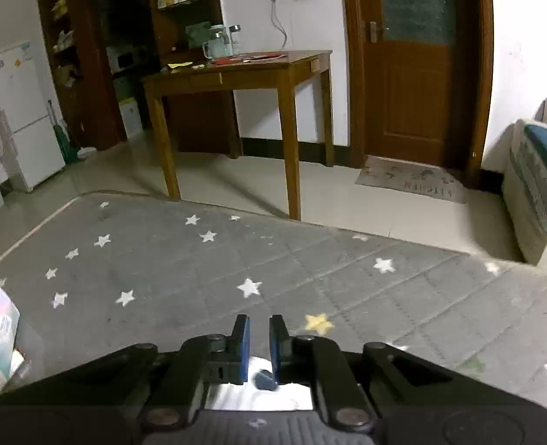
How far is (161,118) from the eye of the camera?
1.513 metres

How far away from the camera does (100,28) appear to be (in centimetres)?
250.0

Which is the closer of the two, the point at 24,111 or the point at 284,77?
the point at 284,77

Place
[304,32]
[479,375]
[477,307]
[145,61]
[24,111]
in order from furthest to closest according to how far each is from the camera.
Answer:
[145,61] → [24,111] → [304,32] → [477,307] → [479,375]

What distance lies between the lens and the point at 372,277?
0.318 meters

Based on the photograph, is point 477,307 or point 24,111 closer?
point 477,307

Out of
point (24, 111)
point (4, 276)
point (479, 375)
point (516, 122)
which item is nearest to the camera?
point (479, 375)

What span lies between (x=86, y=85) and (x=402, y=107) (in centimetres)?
292.3

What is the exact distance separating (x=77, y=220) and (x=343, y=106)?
5.778 feet

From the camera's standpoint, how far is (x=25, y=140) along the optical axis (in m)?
2.245

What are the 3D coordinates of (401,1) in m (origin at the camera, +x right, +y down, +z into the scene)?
(0.805, -1.382, 1.539)

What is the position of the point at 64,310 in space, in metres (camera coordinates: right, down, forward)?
(-0.240, 0.098, 0.303)

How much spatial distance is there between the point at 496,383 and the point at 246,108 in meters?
2.198

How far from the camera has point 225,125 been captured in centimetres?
228.1

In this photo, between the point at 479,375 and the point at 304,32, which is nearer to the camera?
the point at 479,375

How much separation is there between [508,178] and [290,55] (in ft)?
4.506

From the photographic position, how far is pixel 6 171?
2369mm

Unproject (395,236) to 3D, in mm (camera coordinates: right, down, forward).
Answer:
(573, 58, 1439)

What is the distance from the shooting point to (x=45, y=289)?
33.5cm

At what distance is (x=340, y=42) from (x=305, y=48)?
0.226 metres

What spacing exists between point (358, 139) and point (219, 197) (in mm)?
941

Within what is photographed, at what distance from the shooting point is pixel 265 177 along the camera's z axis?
2.054 m

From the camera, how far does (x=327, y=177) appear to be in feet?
6.440
